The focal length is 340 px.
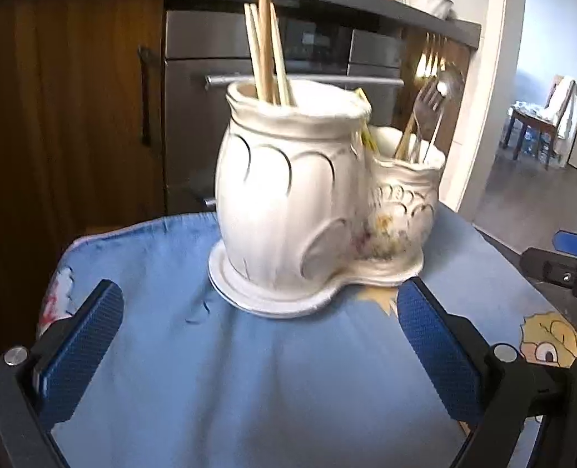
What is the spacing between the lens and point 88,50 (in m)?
0.348

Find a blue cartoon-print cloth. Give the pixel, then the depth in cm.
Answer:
[238, 391], 18.8 cm

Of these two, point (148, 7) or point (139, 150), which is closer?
point (148, 7)

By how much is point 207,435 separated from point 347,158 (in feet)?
0.558

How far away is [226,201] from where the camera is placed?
197 mm

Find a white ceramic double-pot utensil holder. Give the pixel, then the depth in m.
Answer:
(294, 191), 0.177 m

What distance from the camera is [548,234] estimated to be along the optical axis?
4.840 ft

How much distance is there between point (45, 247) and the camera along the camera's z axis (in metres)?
0.454

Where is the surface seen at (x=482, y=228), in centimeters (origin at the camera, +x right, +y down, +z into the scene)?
(92.3, 0.0, 144.4)

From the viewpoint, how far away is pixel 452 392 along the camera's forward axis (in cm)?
7.7

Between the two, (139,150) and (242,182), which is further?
(139,150)

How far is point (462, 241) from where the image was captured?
358 millimetres

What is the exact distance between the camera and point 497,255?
13.48 inches

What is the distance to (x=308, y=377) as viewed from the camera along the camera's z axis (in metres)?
0.206

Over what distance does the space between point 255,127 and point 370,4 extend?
1.931ft

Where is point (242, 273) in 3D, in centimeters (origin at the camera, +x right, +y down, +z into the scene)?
(-3.1, 2.8, 23.1)

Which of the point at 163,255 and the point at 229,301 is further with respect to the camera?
the point at 163,255

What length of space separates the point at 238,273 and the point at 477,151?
1133 millimetres

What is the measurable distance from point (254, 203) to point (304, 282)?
0.069m
